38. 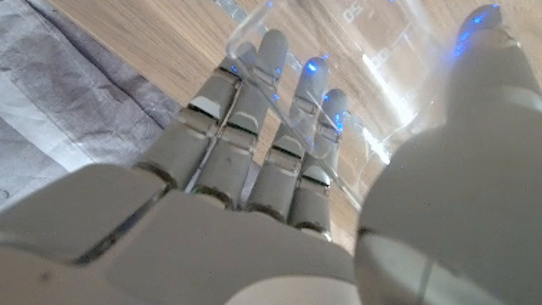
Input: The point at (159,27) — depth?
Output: 32.3 centimeters
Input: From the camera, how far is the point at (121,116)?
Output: 43.4 centimeters
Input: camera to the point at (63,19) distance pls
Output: 40.1 centimeters
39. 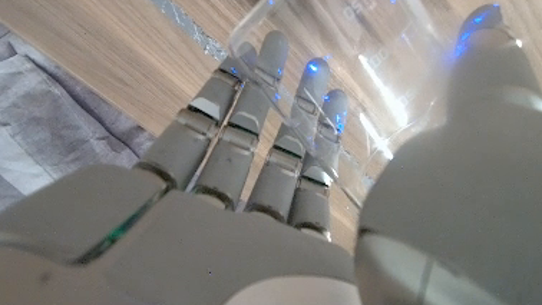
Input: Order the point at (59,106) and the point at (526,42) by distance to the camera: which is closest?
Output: The point at (526,42)
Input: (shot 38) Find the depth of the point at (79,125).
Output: 40.5 centimeters
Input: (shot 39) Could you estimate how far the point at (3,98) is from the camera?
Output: 37.8 centimeters
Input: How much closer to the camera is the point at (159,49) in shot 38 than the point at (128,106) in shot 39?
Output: 6.2 centimeters
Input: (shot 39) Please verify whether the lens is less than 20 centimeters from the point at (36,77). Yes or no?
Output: No
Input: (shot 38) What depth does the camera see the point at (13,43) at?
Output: 37.1 centimeters
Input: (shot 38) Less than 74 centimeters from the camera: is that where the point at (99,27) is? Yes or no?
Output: Yes
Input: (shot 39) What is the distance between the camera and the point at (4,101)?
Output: 37.8 centimeters
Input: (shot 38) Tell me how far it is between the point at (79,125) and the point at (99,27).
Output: 11.3 centimeters
